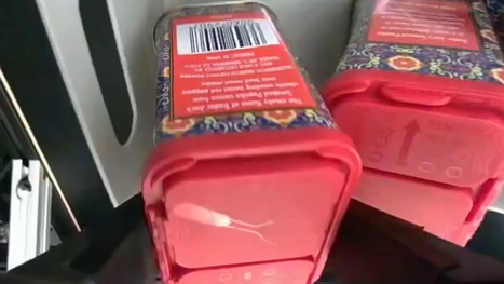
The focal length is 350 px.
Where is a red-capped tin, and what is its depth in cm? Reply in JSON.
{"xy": [249, 178], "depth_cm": 7.3}
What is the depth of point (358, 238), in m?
0.086
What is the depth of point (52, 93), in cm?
19.8
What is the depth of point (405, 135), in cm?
9.3
